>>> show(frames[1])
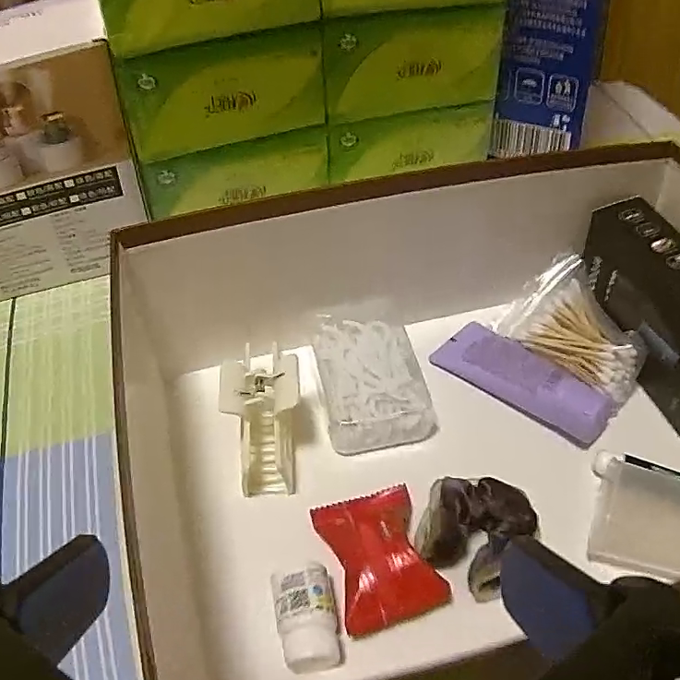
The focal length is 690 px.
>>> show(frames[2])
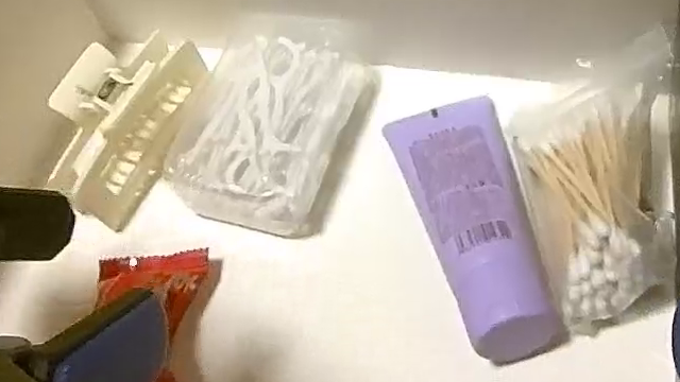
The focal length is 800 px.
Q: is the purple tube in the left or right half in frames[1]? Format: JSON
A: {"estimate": "right"}
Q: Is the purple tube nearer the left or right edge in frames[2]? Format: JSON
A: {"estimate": "right"}
